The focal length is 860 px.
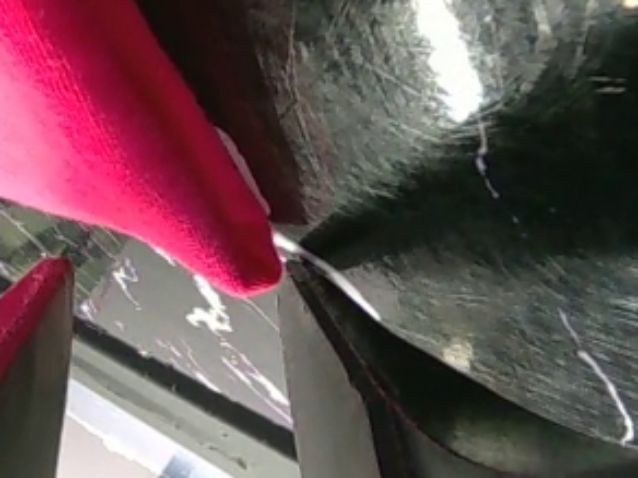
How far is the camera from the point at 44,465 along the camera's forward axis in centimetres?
11.8

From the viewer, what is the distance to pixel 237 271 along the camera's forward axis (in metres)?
0.12

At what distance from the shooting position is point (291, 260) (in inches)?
5.80

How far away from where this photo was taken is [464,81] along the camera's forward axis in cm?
8.4

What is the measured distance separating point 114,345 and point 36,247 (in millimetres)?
109

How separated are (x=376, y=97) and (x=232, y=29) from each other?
1.8cm

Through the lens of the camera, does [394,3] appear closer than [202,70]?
Yes

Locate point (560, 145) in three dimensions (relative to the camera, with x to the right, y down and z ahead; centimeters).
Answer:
(2.2, -0.9, 8.5)

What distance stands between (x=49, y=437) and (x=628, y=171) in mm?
85

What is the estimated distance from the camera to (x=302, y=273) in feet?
0.45

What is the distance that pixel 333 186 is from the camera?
118mm

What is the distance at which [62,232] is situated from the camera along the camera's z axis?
23.4cm

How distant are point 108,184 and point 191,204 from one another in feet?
0.04

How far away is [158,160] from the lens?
0.330ft

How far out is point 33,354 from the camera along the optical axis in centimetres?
10.8

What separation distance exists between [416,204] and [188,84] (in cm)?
3.4

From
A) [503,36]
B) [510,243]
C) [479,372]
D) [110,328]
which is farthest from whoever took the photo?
[110,328]

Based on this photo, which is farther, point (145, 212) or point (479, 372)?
point (479, 372)

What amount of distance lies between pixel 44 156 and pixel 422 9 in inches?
2.28

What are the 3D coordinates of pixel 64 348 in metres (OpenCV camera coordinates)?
(-0.042, 0.018, 0.138)

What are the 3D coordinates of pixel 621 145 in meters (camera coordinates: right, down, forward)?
(0.026, -0.009, 0.080)

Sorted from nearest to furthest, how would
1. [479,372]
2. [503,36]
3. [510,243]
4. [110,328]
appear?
1. [503,36]
2. [510,243]
3. [479,372]
4. [110,328]

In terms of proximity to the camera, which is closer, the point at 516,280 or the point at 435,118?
the point at 435,118
